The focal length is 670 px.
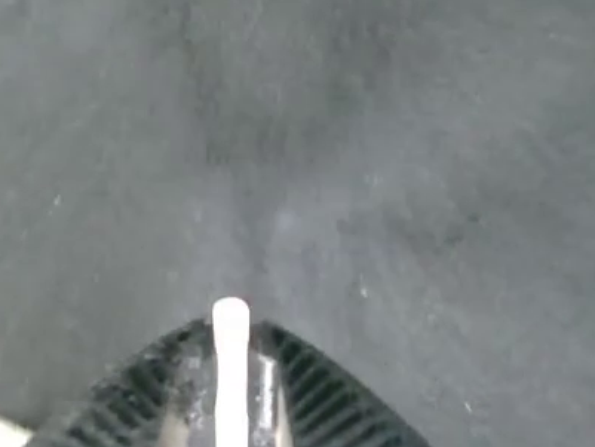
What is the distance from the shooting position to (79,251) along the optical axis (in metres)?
0.152

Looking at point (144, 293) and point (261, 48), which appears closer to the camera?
point (261, 48)

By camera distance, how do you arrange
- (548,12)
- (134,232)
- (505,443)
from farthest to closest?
1. (505,443)
2. (134,232)
3. (548,12)

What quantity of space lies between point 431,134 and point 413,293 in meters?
0.038

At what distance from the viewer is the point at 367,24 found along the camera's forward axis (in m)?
0.128

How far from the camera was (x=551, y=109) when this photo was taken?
0.135m

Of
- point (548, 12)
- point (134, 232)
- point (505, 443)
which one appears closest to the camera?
point (548, 12)

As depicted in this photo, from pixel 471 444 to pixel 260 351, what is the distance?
0.084 metres

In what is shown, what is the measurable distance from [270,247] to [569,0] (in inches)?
2.95

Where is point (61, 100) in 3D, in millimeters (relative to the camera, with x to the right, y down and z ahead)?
(-48, -25, 136)

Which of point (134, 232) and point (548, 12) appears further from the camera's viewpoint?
point (134, 232)

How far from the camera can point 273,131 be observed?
13.8 cm

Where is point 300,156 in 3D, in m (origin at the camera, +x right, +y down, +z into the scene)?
(0.001, -0.014, 0.140)

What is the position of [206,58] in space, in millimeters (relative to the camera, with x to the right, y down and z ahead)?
(-18, -32, 131)

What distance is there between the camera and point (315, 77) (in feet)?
0.435

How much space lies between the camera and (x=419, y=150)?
139 millimetres

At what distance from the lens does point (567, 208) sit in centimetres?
14.4

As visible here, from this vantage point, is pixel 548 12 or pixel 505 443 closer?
pixel 548 12

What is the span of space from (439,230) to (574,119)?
34 mm

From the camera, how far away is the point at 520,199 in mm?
144

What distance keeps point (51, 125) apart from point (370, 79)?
66mm

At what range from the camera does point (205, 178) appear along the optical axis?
0.468 ft

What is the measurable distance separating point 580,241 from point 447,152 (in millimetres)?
36
